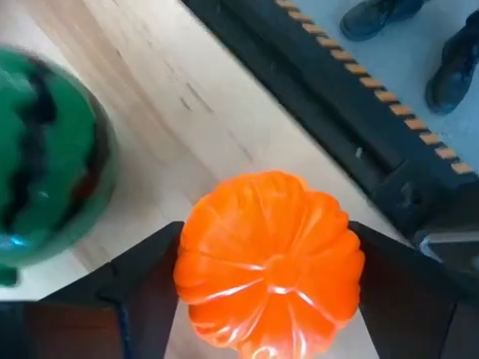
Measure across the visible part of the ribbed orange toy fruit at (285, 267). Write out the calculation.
Physical size ≈ 5.1 cm
Endpoints: (177, 253), (360, 278)
Size in the image = √((360 - 177)² + (278 - 253)²) = 185 px
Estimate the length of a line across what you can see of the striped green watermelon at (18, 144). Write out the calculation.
Physical size ≈ 5.9 cm
Endpoints: (18, 49), (18, 281)
Size in the image = 281 - 49 = 232 px
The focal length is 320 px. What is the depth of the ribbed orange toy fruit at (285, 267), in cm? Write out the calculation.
Distance = focal length × physical size / size in the image = 320 × 5.1 / 185 = 8.8 cm
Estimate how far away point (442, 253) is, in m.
0.100
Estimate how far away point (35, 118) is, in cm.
7.2
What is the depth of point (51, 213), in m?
0.077
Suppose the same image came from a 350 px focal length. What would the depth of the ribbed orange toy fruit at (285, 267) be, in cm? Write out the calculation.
Distance = focal length × physical size / size in the image = 350 × 5.1 / 185 = 9.6 cm
